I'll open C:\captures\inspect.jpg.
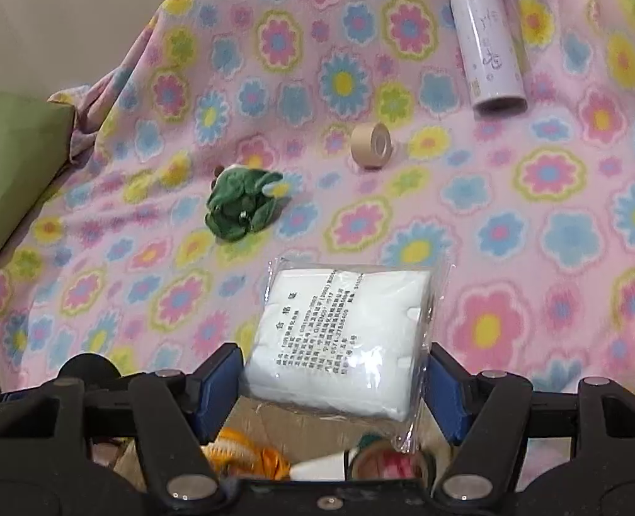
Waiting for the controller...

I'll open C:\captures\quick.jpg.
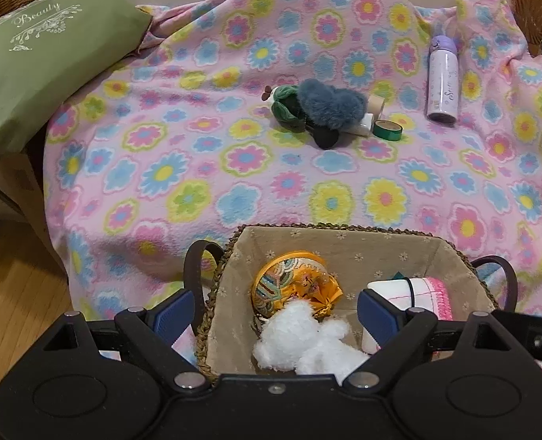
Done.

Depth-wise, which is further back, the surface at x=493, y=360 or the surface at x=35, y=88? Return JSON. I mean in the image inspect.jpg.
{"answer": "surface at x=35, y=88"}
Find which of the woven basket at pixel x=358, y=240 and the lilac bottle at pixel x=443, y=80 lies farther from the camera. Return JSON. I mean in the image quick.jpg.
{"answer": "lilac bottle"}
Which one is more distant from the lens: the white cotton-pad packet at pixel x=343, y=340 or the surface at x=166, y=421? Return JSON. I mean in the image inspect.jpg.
{"answer": "white cotton-pad packet at pixel x=343, y=340"}
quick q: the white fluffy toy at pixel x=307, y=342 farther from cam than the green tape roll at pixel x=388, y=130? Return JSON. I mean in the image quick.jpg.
{"answer": false}
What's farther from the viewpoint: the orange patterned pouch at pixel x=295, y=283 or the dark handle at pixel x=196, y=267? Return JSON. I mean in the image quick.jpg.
{"answer": "orange patterned pouch"}
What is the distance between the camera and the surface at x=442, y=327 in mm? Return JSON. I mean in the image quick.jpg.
{"answer_mm": 83}
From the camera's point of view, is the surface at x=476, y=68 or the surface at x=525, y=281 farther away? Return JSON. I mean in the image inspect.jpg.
{"answer": "surface at x=476, y=68"}
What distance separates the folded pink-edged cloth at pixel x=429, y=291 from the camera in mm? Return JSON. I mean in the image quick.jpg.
{"answer_mm": 238}
